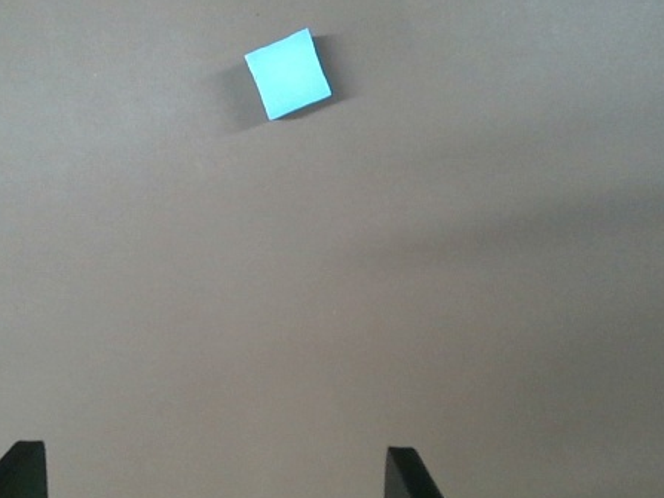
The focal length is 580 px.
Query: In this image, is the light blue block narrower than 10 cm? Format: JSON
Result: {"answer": true}
